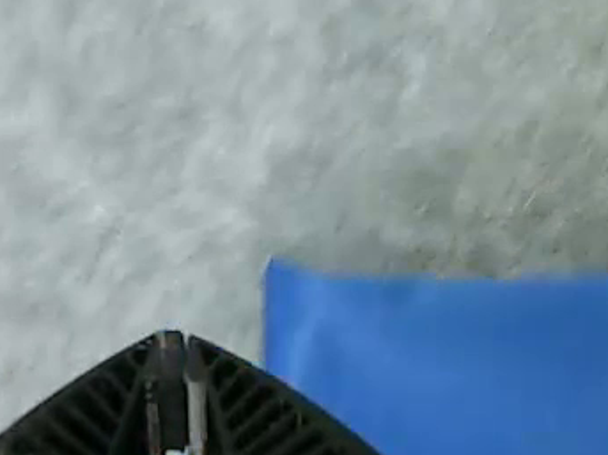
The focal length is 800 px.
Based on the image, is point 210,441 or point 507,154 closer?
point 210,441

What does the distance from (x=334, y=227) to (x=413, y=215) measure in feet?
0.067

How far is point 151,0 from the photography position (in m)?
0.197

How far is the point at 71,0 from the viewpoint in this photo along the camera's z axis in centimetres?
19.8

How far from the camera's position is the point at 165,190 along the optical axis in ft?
0.683

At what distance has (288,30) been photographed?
0.200 metres

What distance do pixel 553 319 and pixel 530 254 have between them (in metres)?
0.024

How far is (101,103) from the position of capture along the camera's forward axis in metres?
0.203

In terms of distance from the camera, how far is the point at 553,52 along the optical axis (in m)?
0.205

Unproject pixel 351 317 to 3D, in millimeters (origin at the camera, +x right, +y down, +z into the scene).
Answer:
(11, 22, 195)

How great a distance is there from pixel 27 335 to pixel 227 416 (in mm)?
122

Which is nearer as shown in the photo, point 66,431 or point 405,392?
point 66,431

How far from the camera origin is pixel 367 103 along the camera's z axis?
0.204m

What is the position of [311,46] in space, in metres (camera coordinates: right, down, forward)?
(0.002, -0.045, 0.201)

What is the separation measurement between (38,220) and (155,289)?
0.119 ft

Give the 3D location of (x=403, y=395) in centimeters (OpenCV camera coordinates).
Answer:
(2.3, 4.0, 19.5)

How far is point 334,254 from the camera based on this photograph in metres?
0.211

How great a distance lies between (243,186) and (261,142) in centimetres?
1.2

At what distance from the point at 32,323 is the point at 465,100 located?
12.7 centimetres

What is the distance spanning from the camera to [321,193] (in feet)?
0.680

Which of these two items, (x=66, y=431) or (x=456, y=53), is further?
(x=456, y=53)
